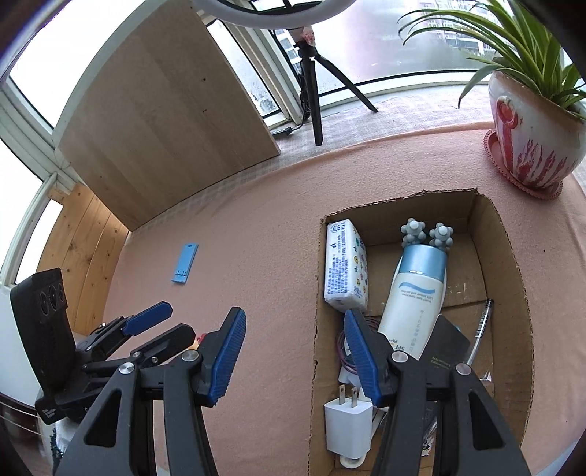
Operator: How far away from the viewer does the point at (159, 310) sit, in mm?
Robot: 204 mm
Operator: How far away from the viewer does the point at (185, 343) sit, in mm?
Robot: 152 mm
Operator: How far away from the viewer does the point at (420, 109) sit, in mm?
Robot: 320 mm
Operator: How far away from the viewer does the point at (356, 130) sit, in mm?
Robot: 358 mm
